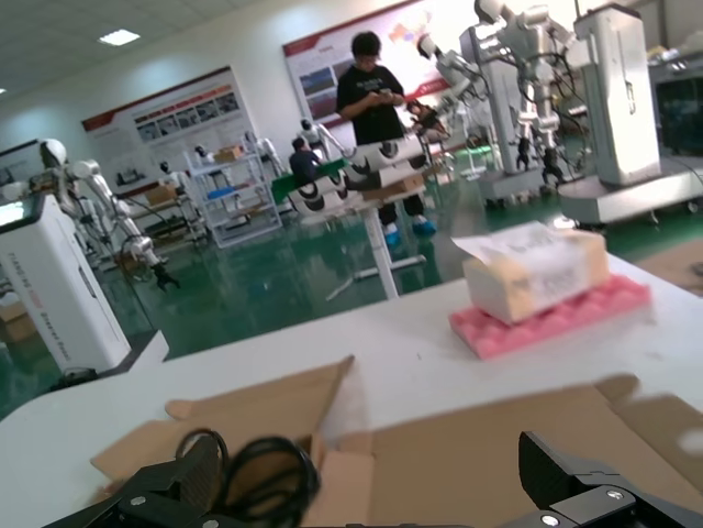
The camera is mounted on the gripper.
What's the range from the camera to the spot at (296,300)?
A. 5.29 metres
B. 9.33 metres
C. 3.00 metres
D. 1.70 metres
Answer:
C. 3.00 metres
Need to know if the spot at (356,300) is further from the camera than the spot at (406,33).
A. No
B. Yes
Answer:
A. No
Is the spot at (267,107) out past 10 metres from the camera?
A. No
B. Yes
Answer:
A. No
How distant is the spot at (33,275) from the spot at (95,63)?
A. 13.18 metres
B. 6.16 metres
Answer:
B. 6.16 metres
